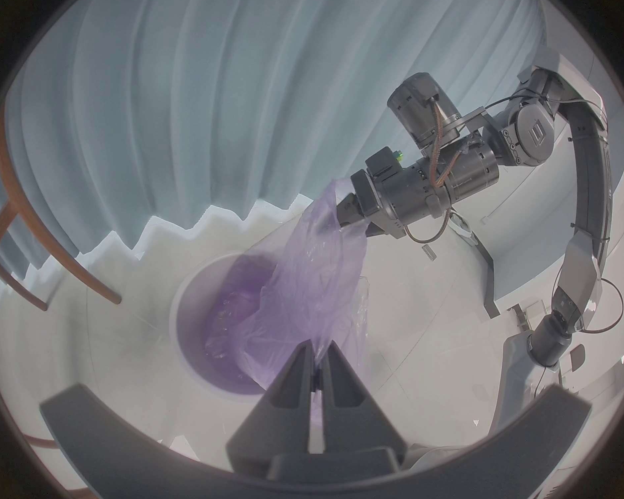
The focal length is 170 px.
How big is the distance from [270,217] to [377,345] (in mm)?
602

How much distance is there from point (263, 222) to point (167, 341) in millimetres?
491

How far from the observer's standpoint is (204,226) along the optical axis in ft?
1.75

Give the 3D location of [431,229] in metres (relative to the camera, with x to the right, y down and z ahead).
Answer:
(0.941, -0.163, 1.187)

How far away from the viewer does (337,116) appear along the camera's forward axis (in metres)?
0.49

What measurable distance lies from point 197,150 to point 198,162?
34mm

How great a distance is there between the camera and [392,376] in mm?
451

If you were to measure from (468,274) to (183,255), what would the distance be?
175.8cm

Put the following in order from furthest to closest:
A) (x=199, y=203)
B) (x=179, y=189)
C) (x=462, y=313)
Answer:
(x=462, y=313), (x=199, y=203), (x=179, y=189)

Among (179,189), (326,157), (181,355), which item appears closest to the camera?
(181,355)

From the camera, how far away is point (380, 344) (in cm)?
51.0

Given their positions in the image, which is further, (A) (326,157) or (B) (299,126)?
(A) (326,157)

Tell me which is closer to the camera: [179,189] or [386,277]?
[179,189]

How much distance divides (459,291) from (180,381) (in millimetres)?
1375

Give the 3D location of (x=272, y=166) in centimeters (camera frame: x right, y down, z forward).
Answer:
(-12.6, -26.6, 51.6)

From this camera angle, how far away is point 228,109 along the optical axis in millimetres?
307

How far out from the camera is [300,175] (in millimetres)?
548

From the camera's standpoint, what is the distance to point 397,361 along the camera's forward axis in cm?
48.9

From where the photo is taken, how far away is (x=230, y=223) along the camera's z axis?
58.0 centimetres

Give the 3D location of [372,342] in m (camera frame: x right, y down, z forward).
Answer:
(0.198, 0.303, 0.505)

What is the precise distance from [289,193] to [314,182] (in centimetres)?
15.0

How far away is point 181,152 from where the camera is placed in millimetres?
307

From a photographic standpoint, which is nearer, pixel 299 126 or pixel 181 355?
pixel 181 355
